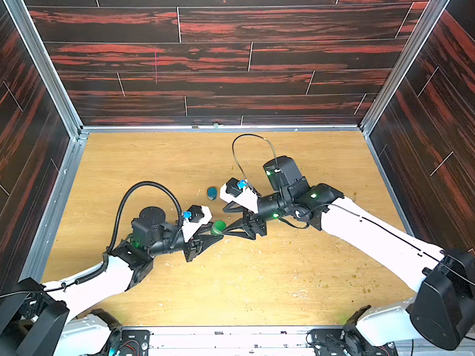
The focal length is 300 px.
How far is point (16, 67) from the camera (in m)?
0.89
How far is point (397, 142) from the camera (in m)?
1.07
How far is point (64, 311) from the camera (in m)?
0.44
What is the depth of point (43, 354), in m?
0.43
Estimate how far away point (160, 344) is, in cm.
76.6
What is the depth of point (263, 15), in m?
0.89
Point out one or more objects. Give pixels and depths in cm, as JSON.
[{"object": "front aluminium rail", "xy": [176, 352], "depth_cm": 74.9}]
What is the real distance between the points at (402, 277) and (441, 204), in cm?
53.8
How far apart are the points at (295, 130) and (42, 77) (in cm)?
95.4
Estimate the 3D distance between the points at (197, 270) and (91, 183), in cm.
48.8
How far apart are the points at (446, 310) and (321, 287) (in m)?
0.47
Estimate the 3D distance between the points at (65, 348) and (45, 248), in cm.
49.2
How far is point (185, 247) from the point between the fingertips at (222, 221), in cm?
11.0
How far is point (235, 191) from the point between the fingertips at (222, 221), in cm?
14.0
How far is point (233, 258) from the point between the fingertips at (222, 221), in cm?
20.3
